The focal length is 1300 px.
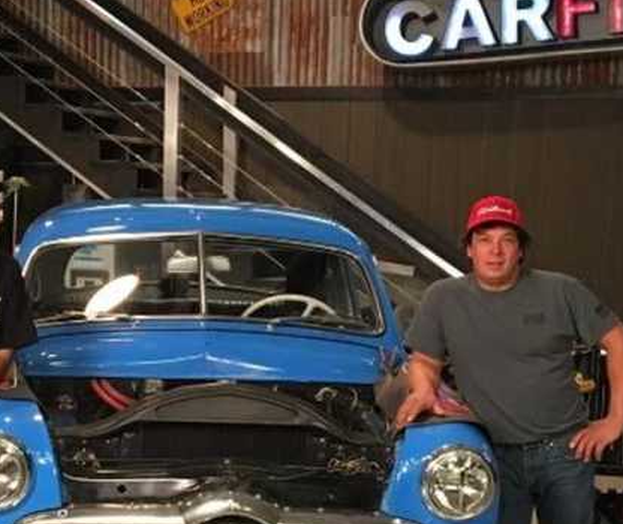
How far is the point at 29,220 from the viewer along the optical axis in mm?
10856

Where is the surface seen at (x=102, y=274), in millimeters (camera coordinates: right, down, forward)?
(-839, 51, 5178)

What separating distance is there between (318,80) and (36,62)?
2347 mm

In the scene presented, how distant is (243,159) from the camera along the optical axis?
10829 millimetres

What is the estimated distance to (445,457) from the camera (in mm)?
3861

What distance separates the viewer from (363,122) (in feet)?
35.2

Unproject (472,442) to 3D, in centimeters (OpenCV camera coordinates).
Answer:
(48, 54, 392)

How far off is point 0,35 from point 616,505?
6819 millimetres

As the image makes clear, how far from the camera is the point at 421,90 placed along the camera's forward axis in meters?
10.5

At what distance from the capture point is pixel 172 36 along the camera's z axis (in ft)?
36.7

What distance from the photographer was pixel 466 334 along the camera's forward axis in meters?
4.14

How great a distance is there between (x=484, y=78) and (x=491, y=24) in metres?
0.50

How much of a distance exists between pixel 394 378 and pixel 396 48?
19.8 feet

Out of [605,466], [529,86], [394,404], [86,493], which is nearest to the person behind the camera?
[86,493]

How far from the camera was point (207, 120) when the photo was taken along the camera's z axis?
1103 cm

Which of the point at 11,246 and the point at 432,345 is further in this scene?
the point at 11,246

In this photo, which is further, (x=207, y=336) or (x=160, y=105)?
(x=160, y=105)

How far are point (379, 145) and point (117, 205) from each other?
5.58m

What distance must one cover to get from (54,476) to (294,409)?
0.82 metres

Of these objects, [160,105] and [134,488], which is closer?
[134,488]

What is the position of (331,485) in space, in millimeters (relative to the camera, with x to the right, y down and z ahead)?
(60, 661, 3821)

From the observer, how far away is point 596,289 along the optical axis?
1032 cm

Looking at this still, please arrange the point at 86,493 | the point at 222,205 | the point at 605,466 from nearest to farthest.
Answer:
the point at 86,493, the point at 222,205, the point at 605,466
